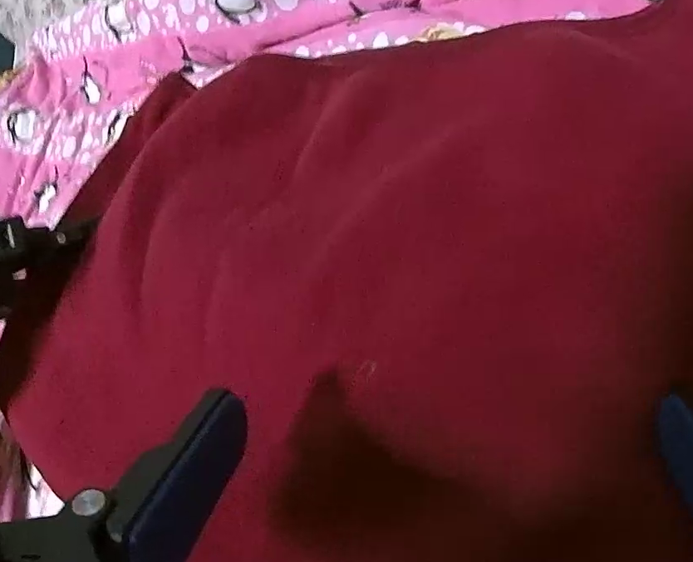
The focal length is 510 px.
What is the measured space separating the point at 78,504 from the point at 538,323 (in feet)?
0.344

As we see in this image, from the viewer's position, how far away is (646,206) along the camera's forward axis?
0.107 m

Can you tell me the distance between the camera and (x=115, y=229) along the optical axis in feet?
0.743

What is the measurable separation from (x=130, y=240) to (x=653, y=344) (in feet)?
0.688

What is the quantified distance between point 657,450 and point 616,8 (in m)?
0.211

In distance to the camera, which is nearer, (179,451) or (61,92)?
(179,451)

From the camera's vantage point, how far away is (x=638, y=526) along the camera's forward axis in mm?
86

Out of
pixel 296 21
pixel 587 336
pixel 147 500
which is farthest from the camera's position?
pixel 296 21

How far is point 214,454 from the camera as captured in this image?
10.5 cm

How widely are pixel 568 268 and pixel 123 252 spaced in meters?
0.190

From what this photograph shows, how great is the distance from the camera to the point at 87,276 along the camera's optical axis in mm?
233

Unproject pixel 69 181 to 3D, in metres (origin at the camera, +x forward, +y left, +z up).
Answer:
(0.478, 0.299, 0.097)

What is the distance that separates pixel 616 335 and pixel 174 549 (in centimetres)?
10.3

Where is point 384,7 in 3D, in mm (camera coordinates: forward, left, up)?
(286, -18, 170)

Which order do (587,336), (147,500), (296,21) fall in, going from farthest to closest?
(296,21)
(587,336)
(147,500)

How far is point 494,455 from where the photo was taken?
108 millimetres

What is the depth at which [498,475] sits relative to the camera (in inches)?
4.20

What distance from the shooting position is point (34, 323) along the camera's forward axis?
24.0cm

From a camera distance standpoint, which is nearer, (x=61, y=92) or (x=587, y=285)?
(x=587, y=285)

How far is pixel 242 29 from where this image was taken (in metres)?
0.344

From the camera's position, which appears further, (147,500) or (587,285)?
(587,285)

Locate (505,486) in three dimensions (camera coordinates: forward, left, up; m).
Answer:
(0.105, -0.034, -0.047)

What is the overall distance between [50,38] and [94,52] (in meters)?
0.120
